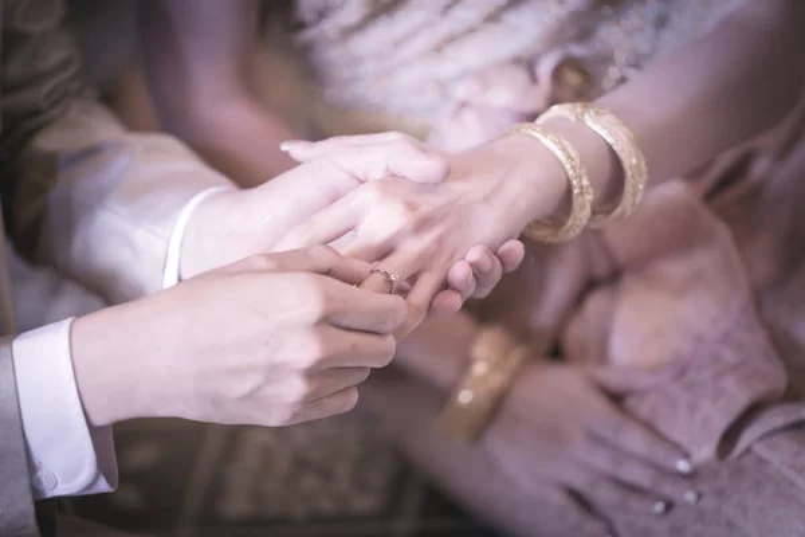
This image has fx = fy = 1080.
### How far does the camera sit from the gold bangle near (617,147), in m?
0.549 m.

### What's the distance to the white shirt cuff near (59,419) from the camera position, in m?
0.466 m.

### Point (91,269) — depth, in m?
0.575 m.

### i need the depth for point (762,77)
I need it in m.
0.610 m.

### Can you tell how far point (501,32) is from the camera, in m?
0.561 m.

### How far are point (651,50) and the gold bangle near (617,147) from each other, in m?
0.068 m.

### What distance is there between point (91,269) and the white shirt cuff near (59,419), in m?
0.127 m.

